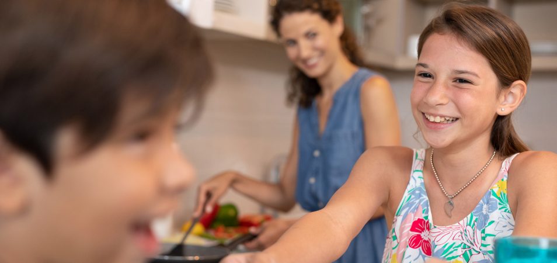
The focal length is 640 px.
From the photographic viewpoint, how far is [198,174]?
2.59 m

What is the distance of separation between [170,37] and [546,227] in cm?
83

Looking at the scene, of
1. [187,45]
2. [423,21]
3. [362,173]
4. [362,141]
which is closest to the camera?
[187,45]

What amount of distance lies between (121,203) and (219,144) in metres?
2.28

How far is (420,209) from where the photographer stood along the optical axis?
1.27 metres

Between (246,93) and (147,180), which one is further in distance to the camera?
(246,93)

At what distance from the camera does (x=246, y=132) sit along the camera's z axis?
9.33 feet

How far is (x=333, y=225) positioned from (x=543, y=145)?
2.26 m

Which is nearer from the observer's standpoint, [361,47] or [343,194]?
[343,194]

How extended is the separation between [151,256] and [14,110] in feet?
0.58

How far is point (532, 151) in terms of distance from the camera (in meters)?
1.23

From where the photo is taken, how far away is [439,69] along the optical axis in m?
1.22

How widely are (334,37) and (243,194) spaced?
1.95ft

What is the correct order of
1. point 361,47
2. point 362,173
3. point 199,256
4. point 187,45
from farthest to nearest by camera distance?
point 361,47
point 199,256
point 362,173
point 187,45

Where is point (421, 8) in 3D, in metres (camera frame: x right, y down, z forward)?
(0.74, -0.64, 3.30)

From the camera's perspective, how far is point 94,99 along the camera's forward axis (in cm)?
38

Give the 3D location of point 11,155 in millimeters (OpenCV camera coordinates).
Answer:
(-162, 14, 385)

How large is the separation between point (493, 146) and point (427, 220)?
21cm

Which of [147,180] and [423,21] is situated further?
[423,21]

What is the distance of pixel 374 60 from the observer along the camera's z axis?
275 centimetres

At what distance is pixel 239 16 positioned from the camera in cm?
215

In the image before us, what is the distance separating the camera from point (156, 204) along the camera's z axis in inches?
16.9

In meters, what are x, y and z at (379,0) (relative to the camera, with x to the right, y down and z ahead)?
(0.48, -0.63, 3.06)
